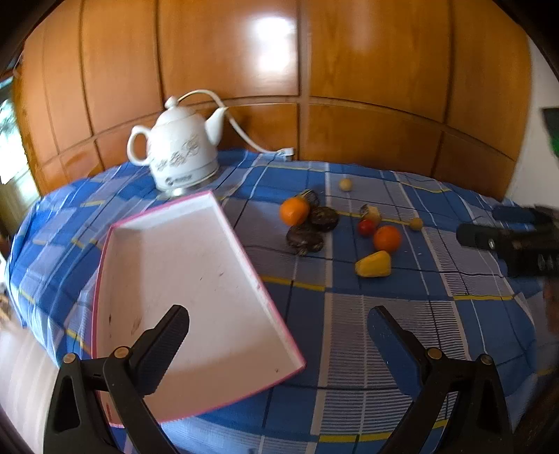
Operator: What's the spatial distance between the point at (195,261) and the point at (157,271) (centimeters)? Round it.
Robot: 5
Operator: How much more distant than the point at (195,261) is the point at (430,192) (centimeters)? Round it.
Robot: 15
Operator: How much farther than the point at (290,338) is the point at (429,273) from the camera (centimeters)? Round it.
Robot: 9
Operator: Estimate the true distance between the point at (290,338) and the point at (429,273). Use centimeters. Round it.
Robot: 22
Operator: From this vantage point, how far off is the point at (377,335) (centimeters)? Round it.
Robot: 9
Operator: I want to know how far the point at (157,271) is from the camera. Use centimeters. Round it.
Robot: 24
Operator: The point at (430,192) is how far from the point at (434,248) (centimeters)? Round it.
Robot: 22
